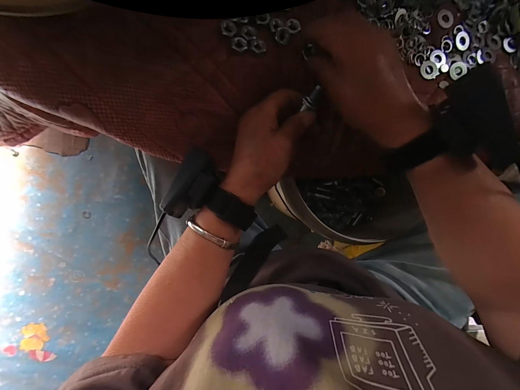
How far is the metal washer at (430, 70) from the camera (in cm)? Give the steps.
Edge pixels: (419, 69), (438, 69)
Actual size ≈ 2.2 cm
Apparent size = 438 - 419 = 19 px
Focal length ≈ 250 px
Distance = focal length · actual size / apparent size = 250 · 2.2 / 19 = 28.9 cm
